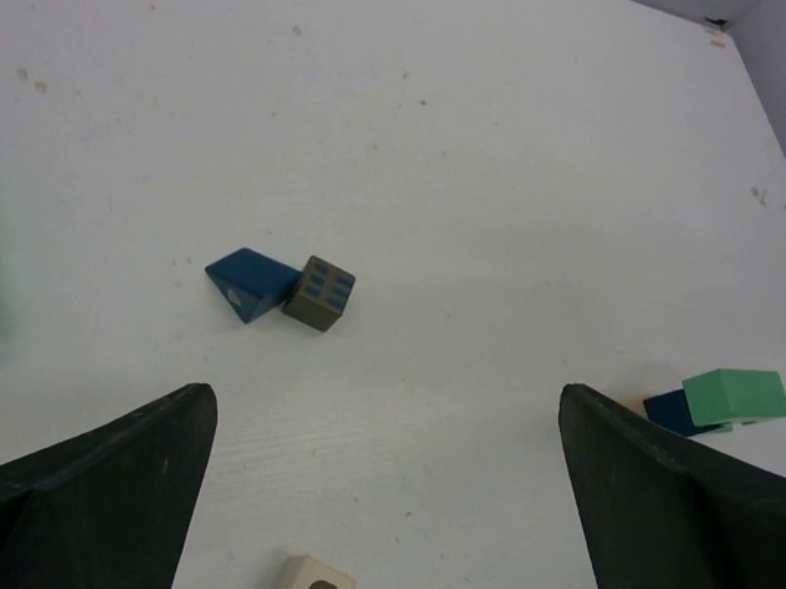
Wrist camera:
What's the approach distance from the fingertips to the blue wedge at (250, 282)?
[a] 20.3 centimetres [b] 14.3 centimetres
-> b
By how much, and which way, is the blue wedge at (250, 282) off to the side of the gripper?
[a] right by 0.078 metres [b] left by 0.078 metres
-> b
